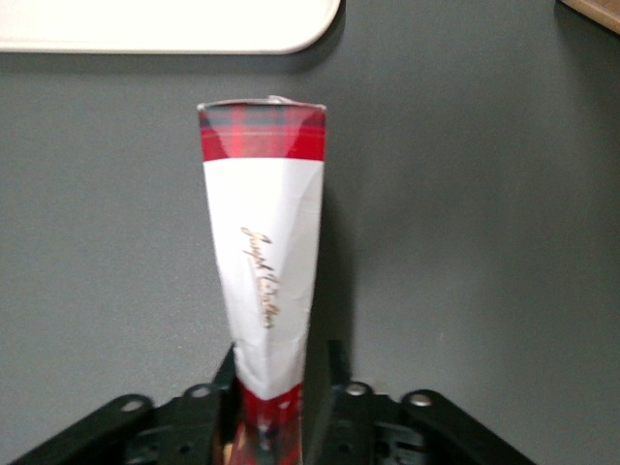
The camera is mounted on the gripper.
which one closer to camera, the surface at (201, 236) or the surface at (407, 439)? -> the surface at (407, 439)
Locate any box and estimate the distance from the camera (m). -> (263, 243), 0.11 m
How far is the surface at (546, 71) from where the picture was taken? Round it. -> 0.21 m
